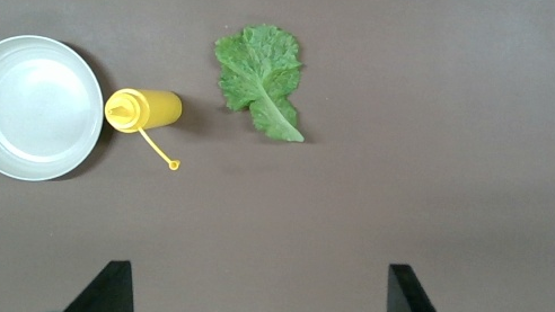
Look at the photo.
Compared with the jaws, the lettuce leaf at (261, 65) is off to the left.
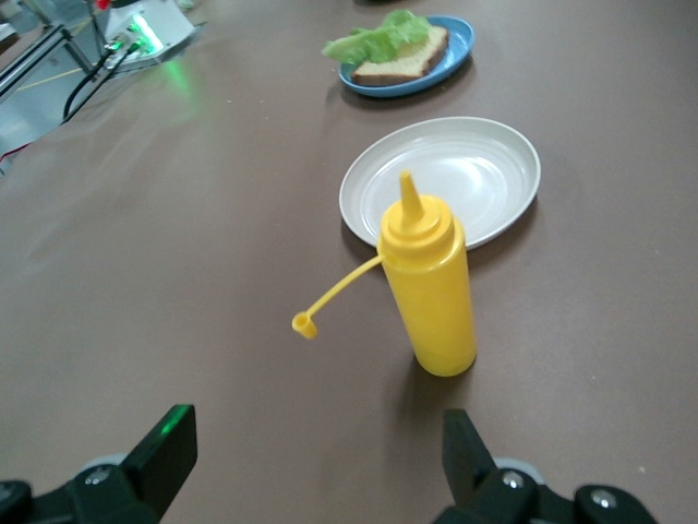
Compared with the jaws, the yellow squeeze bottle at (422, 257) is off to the right.
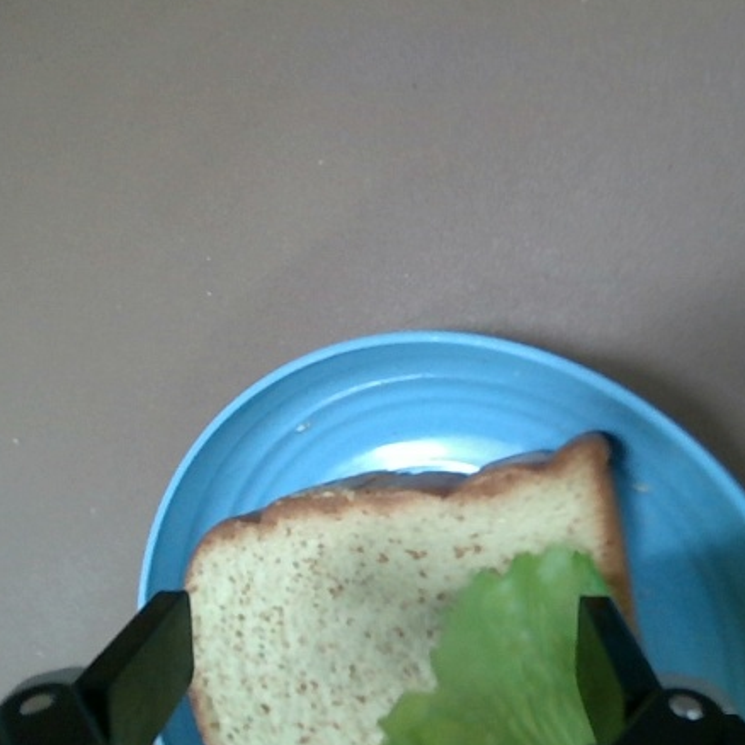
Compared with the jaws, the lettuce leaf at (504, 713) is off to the right.
